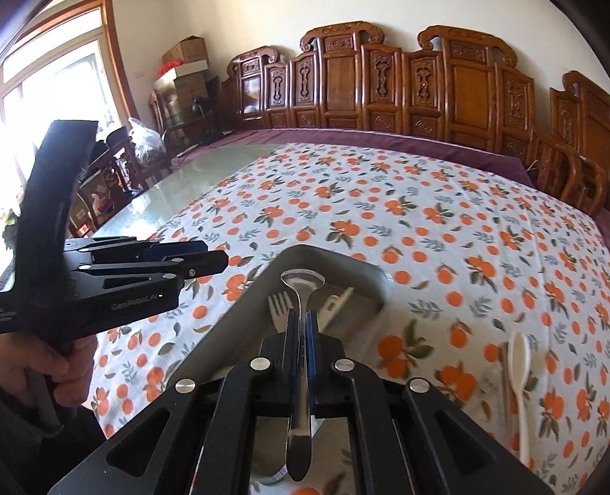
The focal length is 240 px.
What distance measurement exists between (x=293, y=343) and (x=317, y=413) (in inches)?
1.31

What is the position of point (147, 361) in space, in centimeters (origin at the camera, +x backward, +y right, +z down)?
(-22.2, -19.2, 13.7)

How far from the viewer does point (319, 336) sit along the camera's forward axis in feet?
0.32

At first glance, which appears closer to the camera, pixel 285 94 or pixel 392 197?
pixel 392 197

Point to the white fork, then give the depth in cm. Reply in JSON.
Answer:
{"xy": [278, 307], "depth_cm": 24.2}

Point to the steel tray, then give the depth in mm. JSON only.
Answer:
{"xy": [364, 268], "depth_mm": 224}

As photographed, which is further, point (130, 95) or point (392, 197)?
point (130, 95)

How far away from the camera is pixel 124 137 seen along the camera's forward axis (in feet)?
2.95

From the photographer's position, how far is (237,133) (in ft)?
5.20

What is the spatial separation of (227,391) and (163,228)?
0.50 meters

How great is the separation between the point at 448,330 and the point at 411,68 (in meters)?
1.24

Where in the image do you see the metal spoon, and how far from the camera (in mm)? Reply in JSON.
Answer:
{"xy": [300, 291], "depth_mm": 139}

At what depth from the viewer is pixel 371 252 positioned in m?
0.31

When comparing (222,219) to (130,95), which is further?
(130,95)

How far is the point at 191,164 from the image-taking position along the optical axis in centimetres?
80.5

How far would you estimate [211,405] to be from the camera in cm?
6.2

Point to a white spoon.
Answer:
(518, 357)

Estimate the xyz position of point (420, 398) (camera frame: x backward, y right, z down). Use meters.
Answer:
(-0.057, 0.036, 0.046)

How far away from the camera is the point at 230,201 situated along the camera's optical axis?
481mm

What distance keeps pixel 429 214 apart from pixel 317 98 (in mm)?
1217

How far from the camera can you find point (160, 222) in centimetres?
48.3
